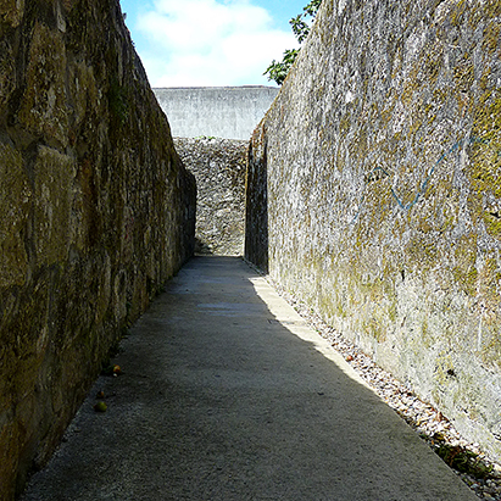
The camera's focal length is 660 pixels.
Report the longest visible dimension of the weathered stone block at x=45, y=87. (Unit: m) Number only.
0.42

